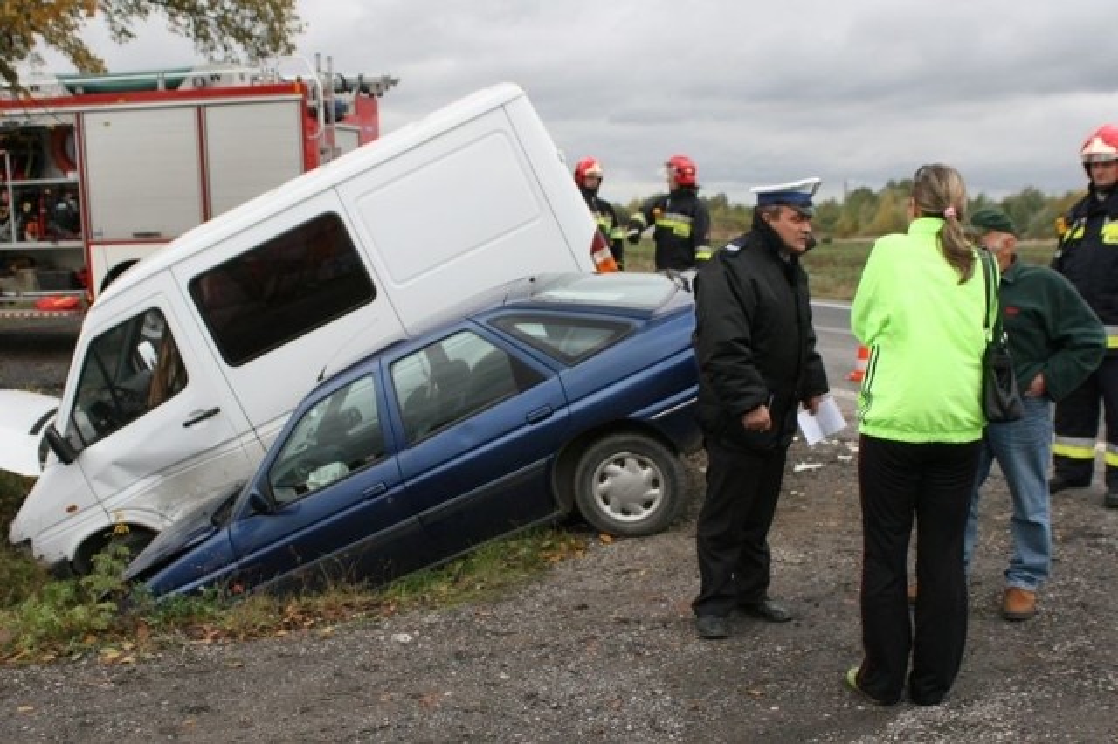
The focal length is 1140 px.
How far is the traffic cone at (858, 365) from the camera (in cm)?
972.7
